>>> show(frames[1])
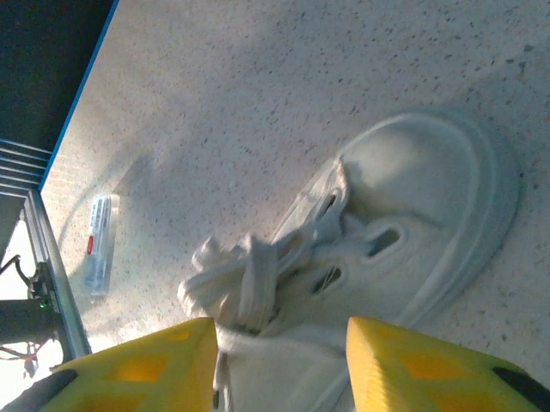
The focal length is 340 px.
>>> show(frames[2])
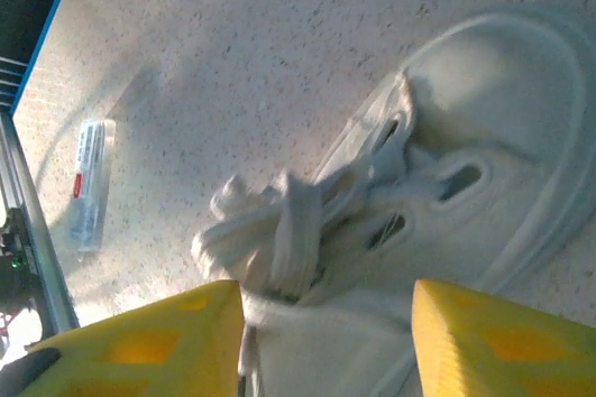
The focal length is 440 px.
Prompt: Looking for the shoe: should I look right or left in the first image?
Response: right

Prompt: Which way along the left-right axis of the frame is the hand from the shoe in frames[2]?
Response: left

